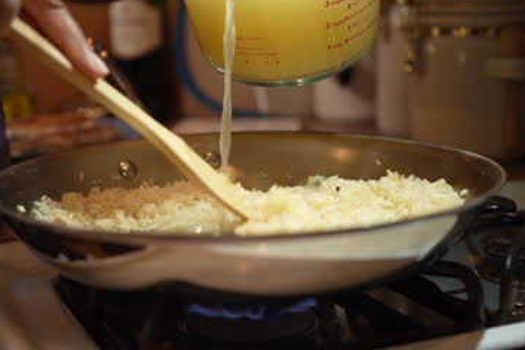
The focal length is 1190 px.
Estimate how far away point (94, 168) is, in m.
0.88
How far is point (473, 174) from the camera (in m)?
0.80
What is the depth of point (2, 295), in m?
0.79
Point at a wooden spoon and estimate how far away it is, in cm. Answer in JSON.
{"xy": [133, 119], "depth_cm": 75.4}
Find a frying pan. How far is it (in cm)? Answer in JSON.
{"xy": [243, 253], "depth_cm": 64.3}
